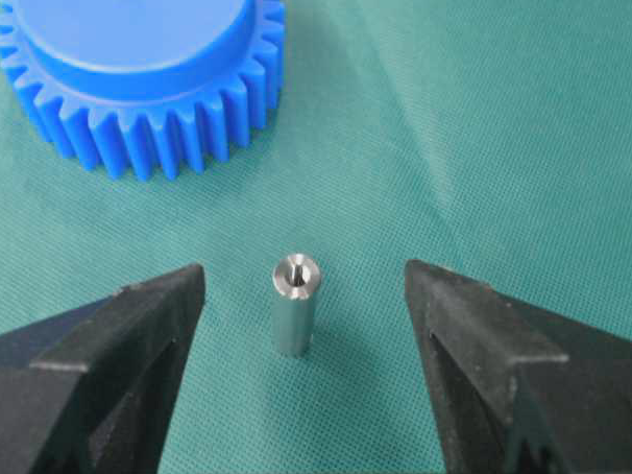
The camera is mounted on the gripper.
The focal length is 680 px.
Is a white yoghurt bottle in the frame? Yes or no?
no
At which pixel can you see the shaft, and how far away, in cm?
(293, 304), 15 cm
